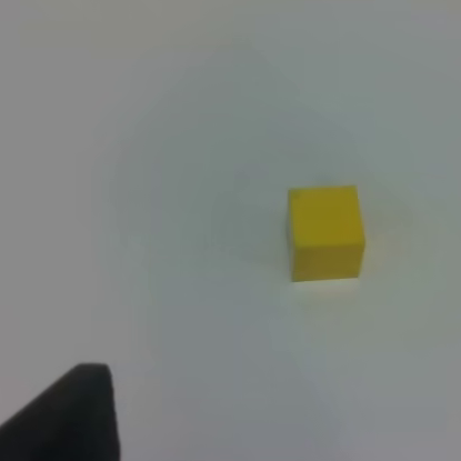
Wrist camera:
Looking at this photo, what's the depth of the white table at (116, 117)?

About 44.6 cm from the camera.

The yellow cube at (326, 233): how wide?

Looks like 4.1 cm.

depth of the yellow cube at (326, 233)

Its depth is about 36.2 cm.

